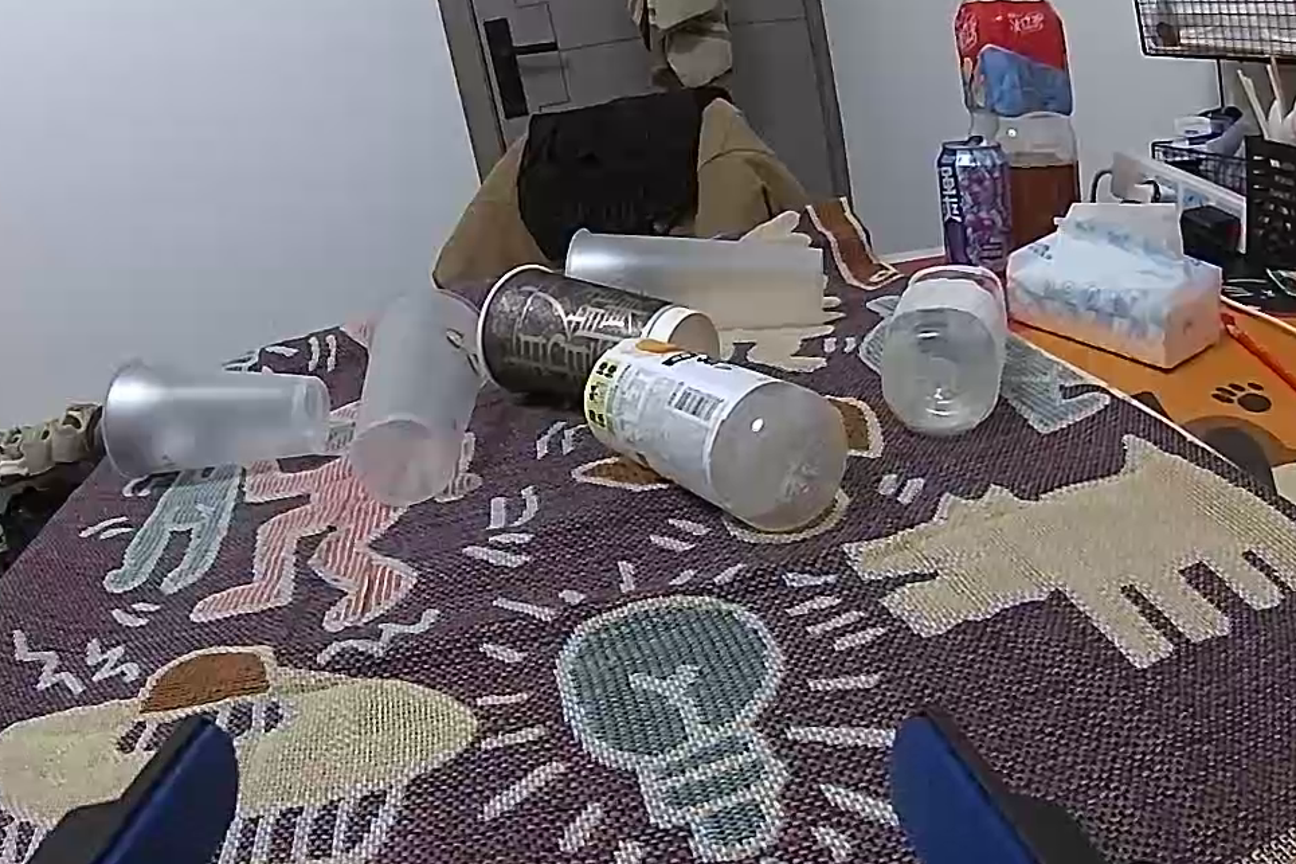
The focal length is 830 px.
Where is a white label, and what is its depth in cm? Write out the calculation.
Position in the image: (653, 403)
Edge pixels: (636, 458), (693, 355)
Size in the image = sqrt((693 - 636)**2 + (458 - 355)**2) = 118 px
Actual size ~ 5.6 cm
Distance = focal length * actual size / size in the image = 830 * 5.6 / 118 = 39.4 cm
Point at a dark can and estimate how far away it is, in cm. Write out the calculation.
Position in the image: (548, 325)
Edge pixels: (578, 407), (612, 288)
Size in the image = sqrt((612 - 578)**2 + (407 - 288)**2) = 124 px
Actual size ~ 7.4 cm
Distance = focal length * actual size / size in the image = 830 * 7.4 / 124 = 49.5 cm
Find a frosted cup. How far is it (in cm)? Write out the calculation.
Position in the image: (422, 379)
Edge pixels: (364, 387), (471, 408)
Size in the image = sqrt((471 - 364)**2 + (408 - 387)**2) = 109 px
Actual size ~ 6.3 cm
Distance = focal length * actual size / size in the image = 830 * 6.3 / 109 = 48.0 cm
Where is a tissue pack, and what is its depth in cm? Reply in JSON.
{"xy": [1115, 282], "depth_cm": 42.6}
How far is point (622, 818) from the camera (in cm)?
23.4
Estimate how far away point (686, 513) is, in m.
0.381
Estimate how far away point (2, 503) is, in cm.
180.4
